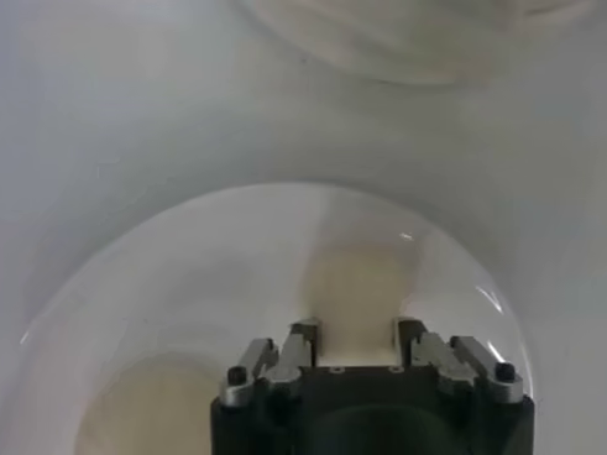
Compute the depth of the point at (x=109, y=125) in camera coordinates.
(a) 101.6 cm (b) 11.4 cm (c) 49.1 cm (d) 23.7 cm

(d) 23.7 cm

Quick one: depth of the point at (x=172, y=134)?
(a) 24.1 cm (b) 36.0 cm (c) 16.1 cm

(a) 24.1 cm

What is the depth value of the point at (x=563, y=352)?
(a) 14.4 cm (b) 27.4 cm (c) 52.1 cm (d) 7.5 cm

(b) 27.4 cm

